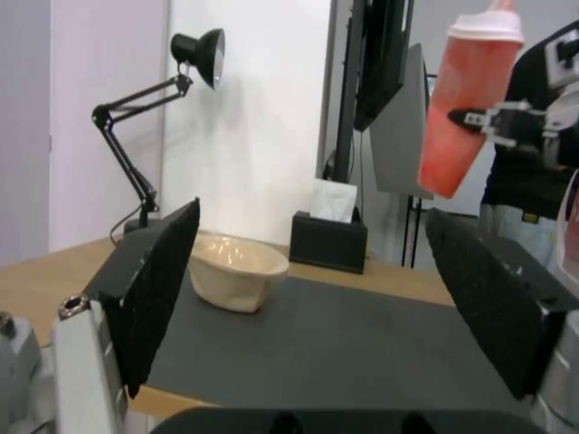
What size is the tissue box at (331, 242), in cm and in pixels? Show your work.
Real size ~ 19.9 cm
Endpoints: (290, 235), (365, 249)
Size in the image = sqrt((365 - 290)**2 + (249 - 235)**2) = 76 px
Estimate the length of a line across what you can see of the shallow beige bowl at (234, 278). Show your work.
Real size ~ 12.9 cm
Endpoints: (227, 308), (244, 240)
Size in the image = sqrt((244 - 227)**2 + (308 - 240)**2) = 70 px
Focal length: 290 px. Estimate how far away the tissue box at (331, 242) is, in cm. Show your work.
Depth = focal length * real size / size in the image = 290 * 19.9 / 76 = 75.9 cm
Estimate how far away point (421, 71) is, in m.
1.639
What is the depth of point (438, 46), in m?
2.687
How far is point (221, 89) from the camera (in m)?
0.971
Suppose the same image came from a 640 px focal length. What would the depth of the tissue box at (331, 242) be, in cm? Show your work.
Depth = focal length * real size / size in the image = 640 * 19.9 / 76 = 167.6 cm
